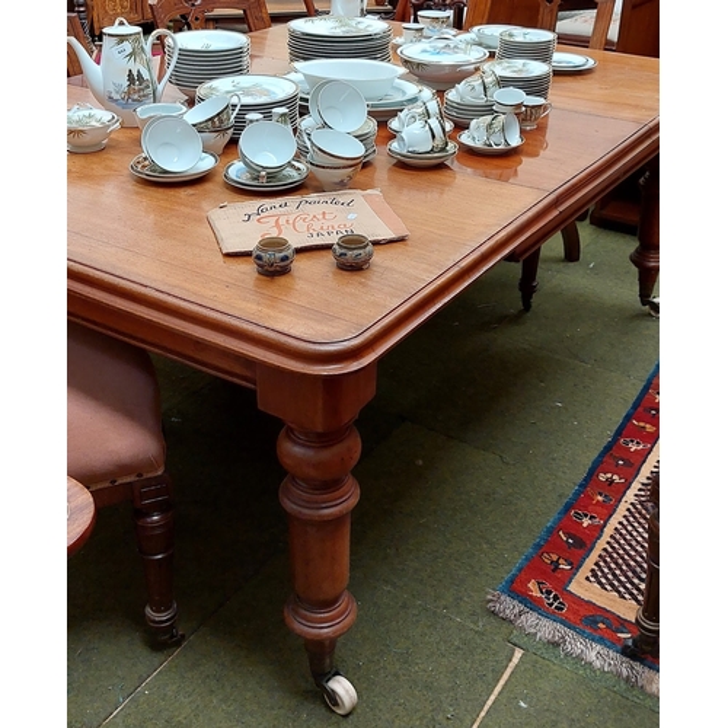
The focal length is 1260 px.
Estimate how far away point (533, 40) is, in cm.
276.1
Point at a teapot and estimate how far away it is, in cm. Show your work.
Position in the image: (125, 69)
Edge pixels: (121, 123), (136, 26)
Span in pixels = sqrt((136 - 121)**2 + (123 - 26)**2) = 98 px
Actual span ~ 18.1 cm
Distance from the camera = focal length * actual span / span in pixels = 1260 * 18.1 / 98 = 232.7 cm
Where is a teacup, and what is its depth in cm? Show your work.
Position in the image: (267, 147)
Edge pixels: (240, 159), (293, 136)
Span in pixels = sqrt((293 - 240)**2 + (159 - 136)**2) = 58 px
Actual span ~ 10.0 cm
Distance from the camera = focal length * actual span / span in pixels = 1260 * 10.0 / 58 = 217.2 cm
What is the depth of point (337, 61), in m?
2.527
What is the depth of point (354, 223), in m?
2.017
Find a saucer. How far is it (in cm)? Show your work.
Position in the image: (163, 175)
Edge pixels: (130, 171), (216, 165)
Span in pixels = sqrt((216 - 130)**2 + (171 - 165)**2) = 86 px
Actual span ~ 15.0 cm
Distance from the camera = focal length * actual span / span in pixels = 1260 * 15.0 / 86 = 219.8 cm
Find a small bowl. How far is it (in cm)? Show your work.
Position in the image: (353, 74)
Edge pixels: (293, 67), (402, 74)
Span in pixels = sqrt((402 - 293)**2 + (74 - 67)**2) = 109 px
Actual span ~ 21.8 cm
Distance from the camera = focal length * actual span / span in pixels = 1260 * 21.8 / 109 = 252.0 cm
